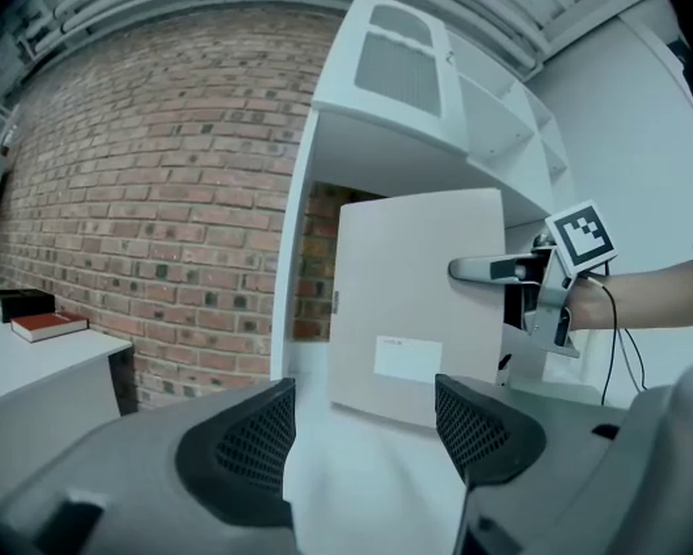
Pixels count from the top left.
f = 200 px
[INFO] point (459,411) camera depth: 0.061 meters
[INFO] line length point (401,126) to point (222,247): 0.526 meters
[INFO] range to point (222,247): 0.513 meters
